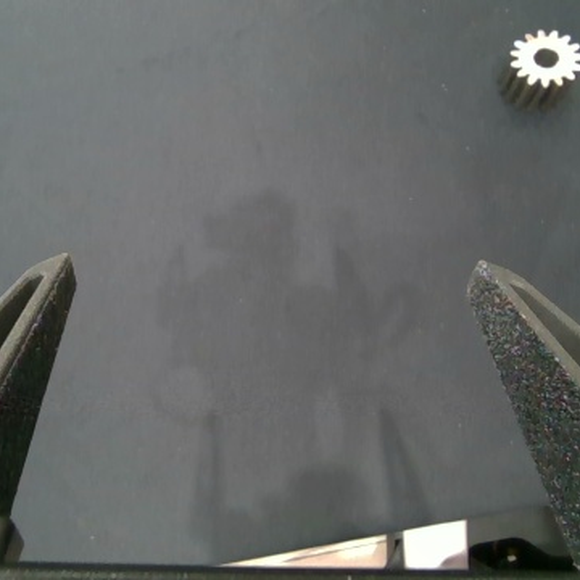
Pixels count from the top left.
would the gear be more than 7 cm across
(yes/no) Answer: No.
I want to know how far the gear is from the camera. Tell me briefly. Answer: About 32.9 cm from the camera.
